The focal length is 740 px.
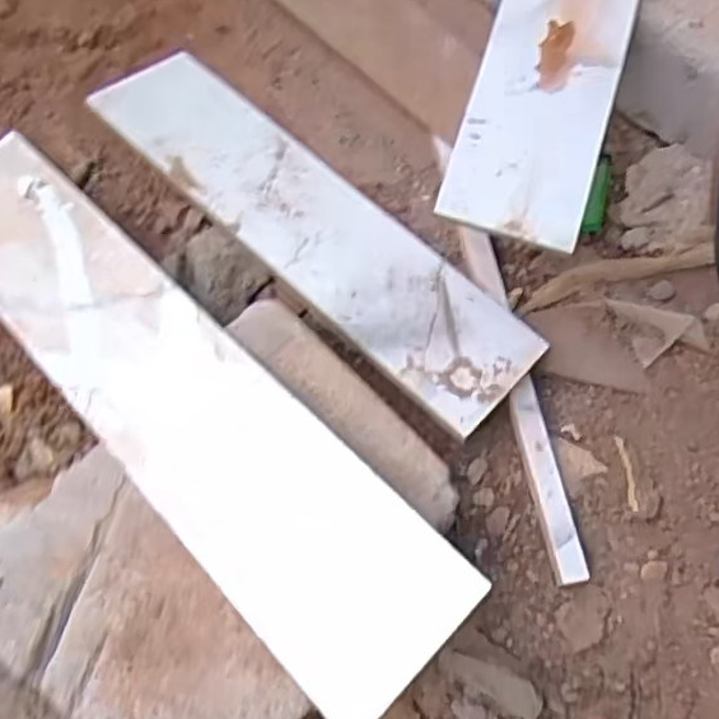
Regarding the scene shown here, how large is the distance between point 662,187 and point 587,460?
0.691ft

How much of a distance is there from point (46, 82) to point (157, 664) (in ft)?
1.525

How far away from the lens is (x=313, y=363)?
462 mm

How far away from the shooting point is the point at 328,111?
596 millimetres

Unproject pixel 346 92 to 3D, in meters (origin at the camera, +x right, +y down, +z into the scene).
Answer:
(-0.010, -0.218, 0.592)

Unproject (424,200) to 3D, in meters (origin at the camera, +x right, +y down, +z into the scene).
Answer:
(0.051, -0.126, 0.578)

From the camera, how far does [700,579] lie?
0.497 meters

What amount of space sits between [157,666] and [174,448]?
0.117m

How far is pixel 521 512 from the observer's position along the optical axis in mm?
496

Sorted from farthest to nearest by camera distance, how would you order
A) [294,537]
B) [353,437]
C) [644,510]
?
1. [644,510]
2. [353,437]
3. [294,537]

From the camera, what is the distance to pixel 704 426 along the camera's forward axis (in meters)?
0.526

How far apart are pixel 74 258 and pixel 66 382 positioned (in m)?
0.096

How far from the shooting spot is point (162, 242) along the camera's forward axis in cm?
57.1

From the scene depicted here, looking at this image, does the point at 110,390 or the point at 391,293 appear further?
the point at 391,293

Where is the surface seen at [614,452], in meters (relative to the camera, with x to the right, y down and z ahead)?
(0.174, 0.063, 0.510)

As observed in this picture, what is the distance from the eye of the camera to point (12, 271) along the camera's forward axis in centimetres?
51.9

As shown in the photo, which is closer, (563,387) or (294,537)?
(294,537)

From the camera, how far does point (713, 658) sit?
48.1cm

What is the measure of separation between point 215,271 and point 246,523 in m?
0.191

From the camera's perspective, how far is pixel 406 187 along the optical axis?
0.580 m

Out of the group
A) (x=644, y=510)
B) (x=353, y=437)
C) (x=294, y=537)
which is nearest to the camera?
(x=294, y=537)

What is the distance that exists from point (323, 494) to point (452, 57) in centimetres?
38.0

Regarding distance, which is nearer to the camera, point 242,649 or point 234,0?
point 242,649
